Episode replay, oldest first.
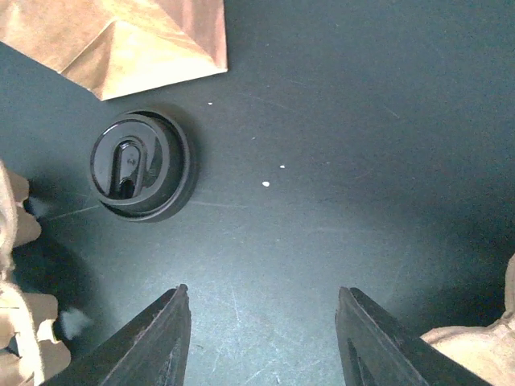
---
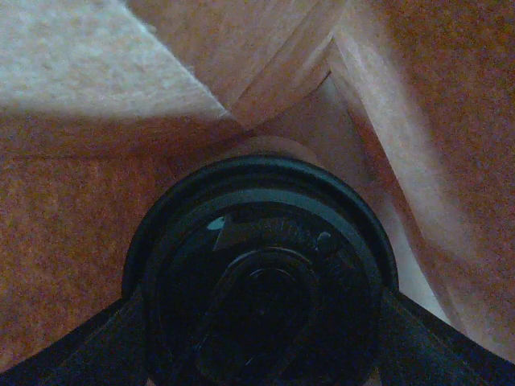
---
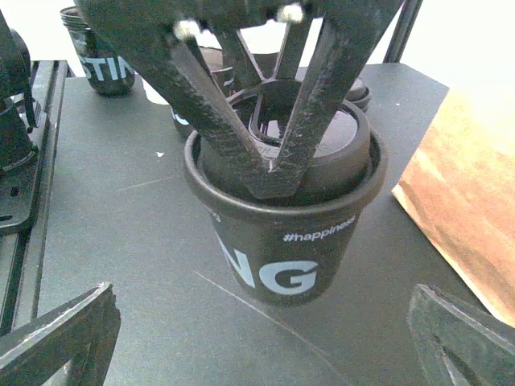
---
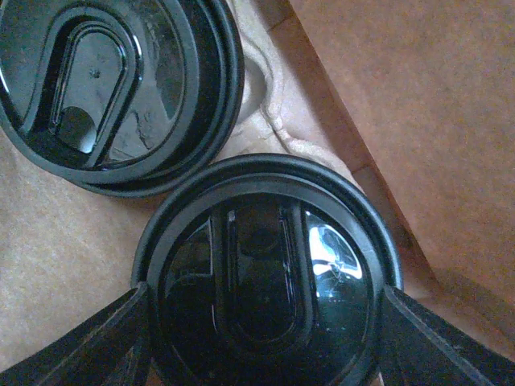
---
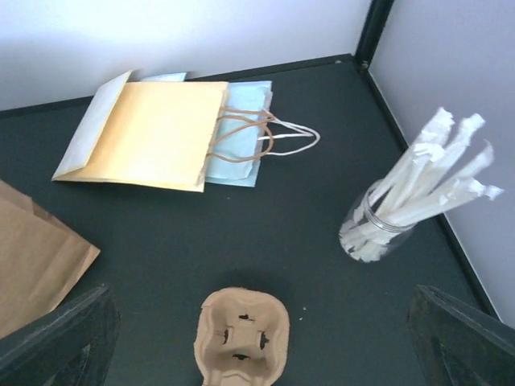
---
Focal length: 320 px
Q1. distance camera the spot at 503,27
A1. about 0.365m

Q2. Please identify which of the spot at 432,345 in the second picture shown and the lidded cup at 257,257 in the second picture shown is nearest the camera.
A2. the spot at 432,345 in the second picture shown

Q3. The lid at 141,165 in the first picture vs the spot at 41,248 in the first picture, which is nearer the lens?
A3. the lid at 141,165 in the first picture

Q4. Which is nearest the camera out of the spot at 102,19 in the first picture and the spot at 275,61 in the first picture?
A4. the spot at 102,19 in the first picture

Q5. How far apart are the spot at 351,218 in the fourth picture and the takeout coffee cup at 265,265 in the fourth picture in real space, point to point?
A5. about 0.029m

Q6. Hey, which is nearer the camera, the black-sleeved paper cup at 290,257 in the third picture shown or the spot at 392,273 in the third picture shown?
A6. the black-sleeved paper cup at 290,257 in the third picture shown

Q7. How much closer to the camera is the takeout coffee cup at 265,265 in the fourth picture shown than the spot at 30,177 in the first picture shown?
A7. 0.196m

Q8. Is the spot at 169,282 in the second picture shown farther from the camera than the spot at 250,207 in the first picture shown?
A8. no

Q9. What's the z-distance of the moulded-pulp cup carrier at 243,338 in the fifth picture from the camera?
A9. about 0.389m

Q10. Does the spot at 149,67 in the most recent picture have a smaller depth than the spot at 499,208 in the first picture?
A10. no

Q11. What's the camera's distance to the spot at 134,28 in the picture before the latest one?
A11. about 0.100m

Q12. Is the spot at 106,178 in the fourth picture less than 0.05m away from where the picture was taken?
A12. no

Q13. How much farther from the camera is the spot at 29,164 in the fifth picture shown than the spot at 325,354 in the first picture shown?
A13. 0.323m

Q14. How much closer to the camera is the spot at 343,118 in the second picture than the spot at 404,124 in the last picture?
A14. 0.376m

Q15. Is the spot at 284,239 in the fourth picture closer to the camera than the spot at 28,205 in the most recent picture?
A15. yes

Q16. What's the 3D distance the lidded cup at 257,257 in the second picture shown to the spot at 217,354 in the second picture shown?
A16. about 0.029m

